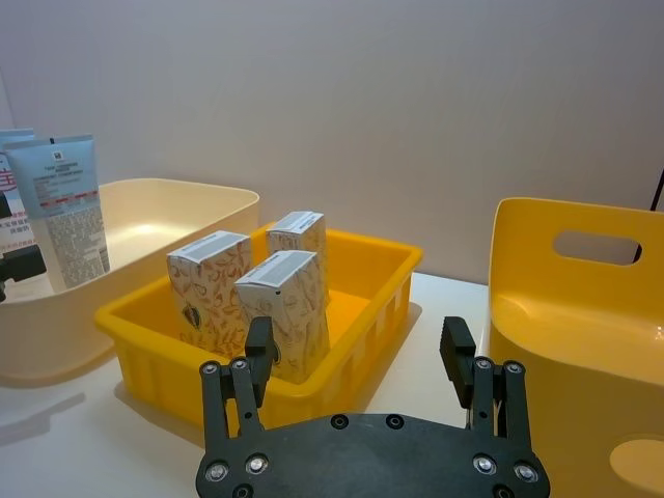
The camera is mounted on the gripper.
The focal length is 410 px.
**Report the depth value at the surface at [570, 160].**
41.9 cm

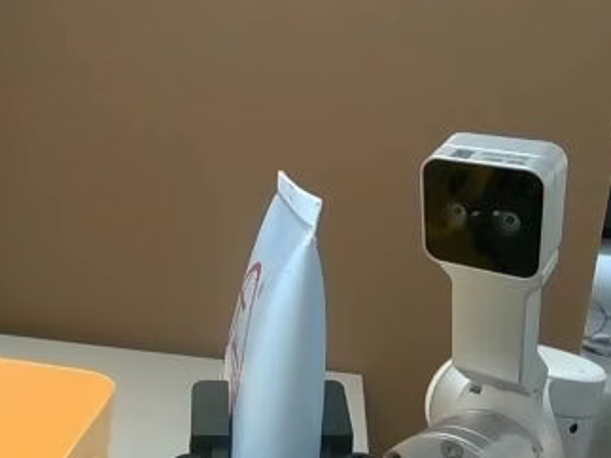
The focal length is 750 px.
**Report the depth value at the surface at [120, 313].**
88.5 cm

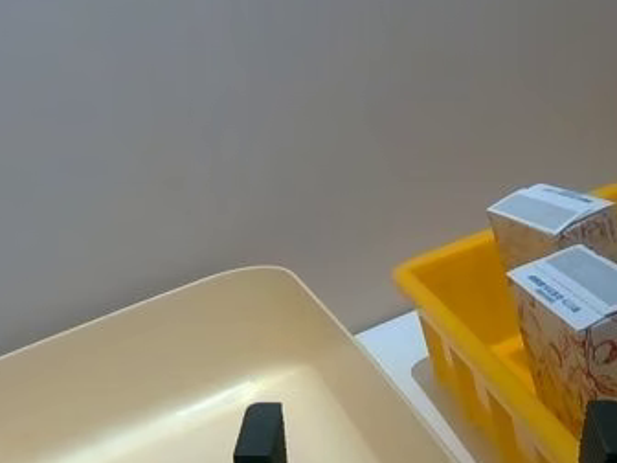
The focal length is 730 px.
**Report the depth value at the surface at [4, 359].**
44.6 cm

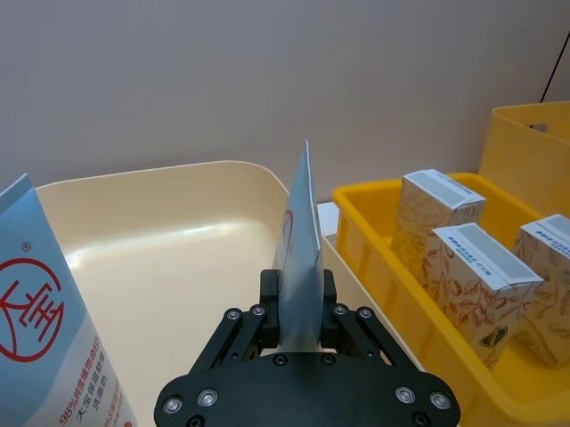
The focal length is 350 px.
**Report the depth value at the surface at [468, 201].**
27.4 cm

